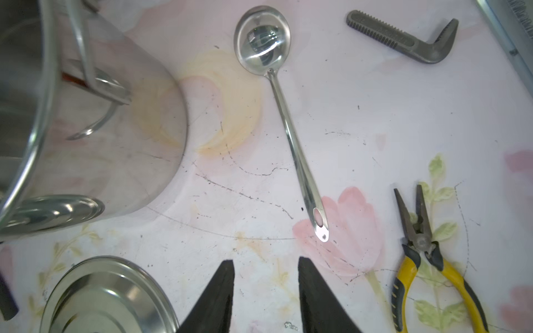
How far must the end effector travel sideways and vertically to aim directly at the steel pot at (93, 117)?
13.7 cm left, 5.2 cm up
If the end effector travels 6 cm straight along where it's pointed, does it stop short of the handle at (308, 185)? Return a boolean.
true
You're trying to reach the handle at (308, 185). Move left or right?
right
From the fingertips, how far forward (along the gripper axis) is the steel pot at (93, 117)?
8.4 cm
